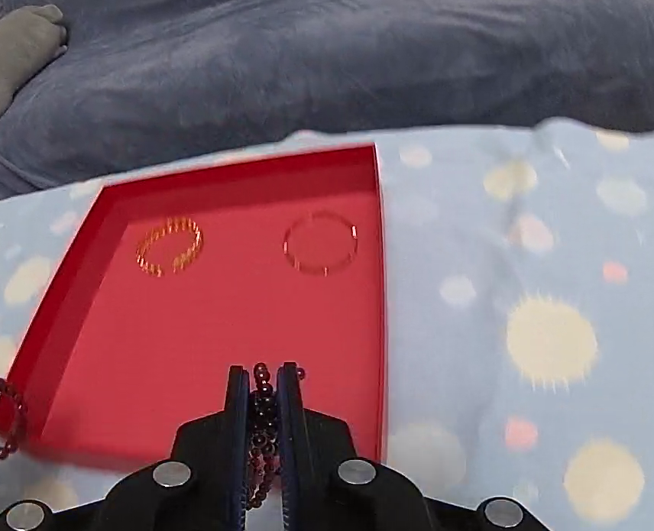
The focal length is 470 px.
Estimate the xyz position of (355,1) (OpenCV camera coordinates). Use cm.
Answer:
(7.0, -51.4, 82.5)

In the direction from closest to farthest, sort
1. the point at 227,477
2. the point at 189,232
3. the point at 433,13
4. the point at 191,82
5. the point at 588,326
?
the point at 227,477, the point at 588,326, the point at 189,232, the point at 433,13, the point at 191,82

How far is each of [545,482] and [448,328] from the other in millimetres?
111

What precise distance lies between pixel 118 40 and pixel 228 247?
0.995m

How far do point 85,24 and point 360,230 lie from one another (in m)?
1.265

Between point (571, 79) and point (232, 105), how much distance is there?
629 millimetres

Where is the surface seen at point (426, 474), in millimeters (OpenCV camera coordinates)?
(54, 107, 225)

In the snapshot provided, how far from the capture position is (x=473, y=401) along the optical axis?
0.248m

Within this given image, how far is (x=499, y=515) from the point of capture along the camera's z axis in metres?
0.069

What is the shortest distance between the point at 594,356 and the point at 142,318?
1.018 feet

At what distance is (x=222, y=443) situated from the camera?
88mm

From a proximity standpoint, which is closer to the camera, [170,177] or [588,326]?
[588,326]

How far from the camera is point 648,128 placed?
30.34 inches

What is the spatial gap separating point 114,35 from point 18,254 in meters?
0.941

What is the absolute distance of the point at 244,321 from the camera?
0.317 metres

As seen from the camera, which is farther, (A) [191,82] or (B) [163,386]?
(A) [191,82]

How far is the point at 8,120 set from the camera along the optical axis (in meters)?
0.903

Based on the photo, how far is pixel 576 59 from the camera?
2.341ft

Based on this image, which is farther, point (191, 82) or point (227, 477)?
point (191, 82)

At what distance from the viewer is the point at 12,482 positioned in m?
0.251

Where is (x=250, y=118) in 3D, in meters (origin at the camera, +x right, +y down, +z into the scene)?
(-0.137, -0.270, 0.835)

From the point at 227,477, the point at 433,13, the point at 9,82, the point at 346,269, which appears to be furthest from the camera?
the point at 9,82

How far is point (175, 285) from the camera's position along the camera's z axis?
0.353 metres
